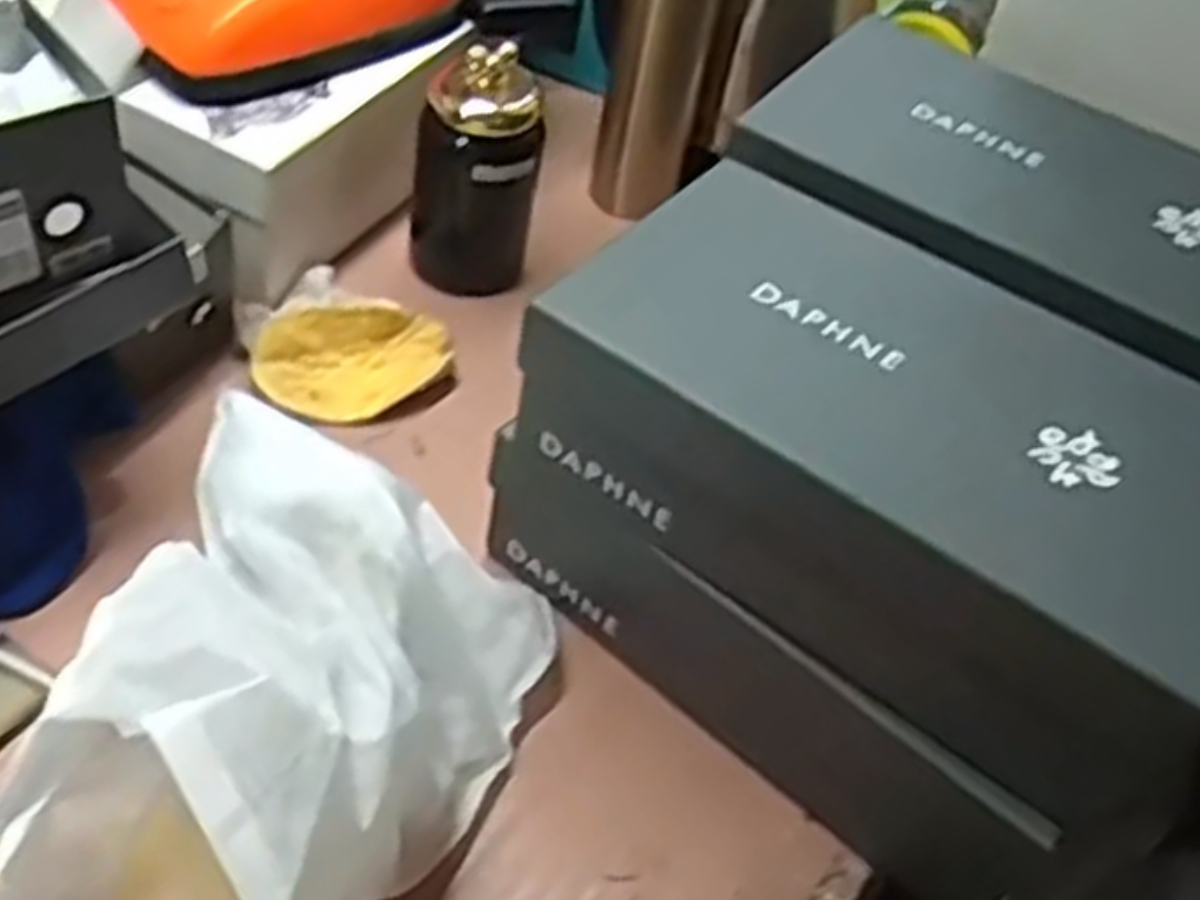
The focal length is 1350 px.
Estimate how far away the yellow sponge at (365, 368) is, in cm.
80.6
